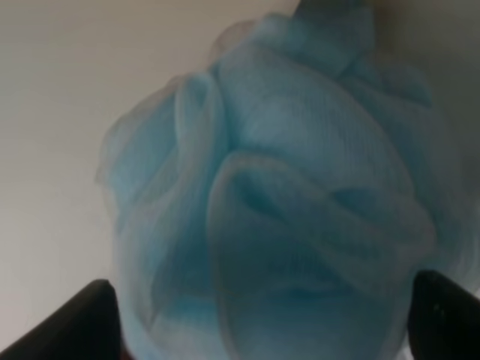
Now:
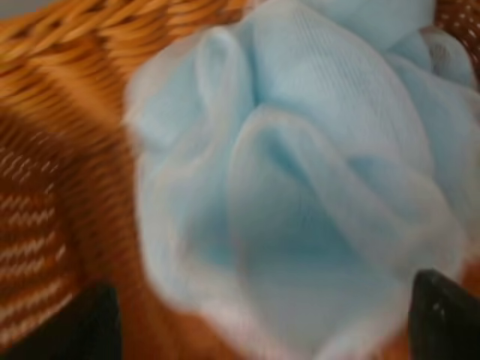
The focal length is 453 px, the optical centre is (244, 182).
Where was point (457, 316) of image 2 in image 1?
on the gripper
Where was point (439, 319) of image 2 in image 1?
on the gripper
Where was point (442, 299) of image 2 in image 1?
on the gripper
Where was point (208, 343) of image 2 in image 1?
out of view
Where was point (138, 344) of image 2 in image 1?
out of view
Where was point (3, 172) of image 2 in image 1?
out of view
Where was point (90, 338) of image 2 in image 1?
on the gripper
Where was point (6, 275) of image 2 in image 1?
out of view
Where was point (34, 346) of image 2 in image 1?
on the gripper
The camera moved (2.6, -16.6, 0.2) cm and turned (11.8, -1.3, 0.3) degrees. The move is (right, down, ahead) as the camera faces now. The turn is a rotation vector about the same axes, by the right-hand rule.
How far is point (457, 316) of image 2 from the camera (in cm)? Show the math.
Same point in image 1: it moves with the camera, so can't triangulate
Estimated depth ≈ 9.8 cm
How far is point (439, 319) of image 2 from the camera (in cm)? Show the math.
Same point in image 1: it moves with the camera, so can't triangulate
Estimated depth ≈ 10.6 cm
